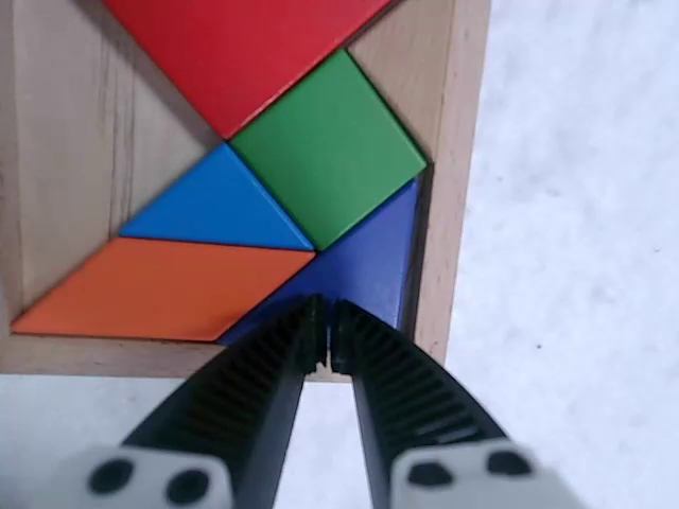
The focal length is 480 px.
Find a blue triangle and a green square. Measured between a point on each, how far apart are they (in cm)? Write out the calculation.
Blue triangle: pixel (218, 204), depth ≈ 11.5 cm
Green square: pixel (329, 148), depth ≈ 11.5 cm
Difference in the image plane ≈ 3.0 cm
Depth difference = 11.5 − 11.5 = 0.0 cm
Total distance = √(difference in the image plane² + depth difference²) = √(3.0² + 0.0²) = 3.0 cm
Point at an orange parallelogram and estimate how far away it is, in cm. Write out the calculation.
Location: (140, 288)
Opposite edges: (160, 338), (165, 241)
Size in the image = √((165 − 160)² + (338 − 241)²) = 97 px
Real size ≈ 2.5 cm
Depth = focal length × real size / size in the image = 480 × 2.5 / 97 = 12.4 cm
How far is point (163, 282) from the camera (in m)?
0.117
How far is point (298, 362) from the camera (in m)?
0.110
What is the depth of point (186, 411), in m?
0.088
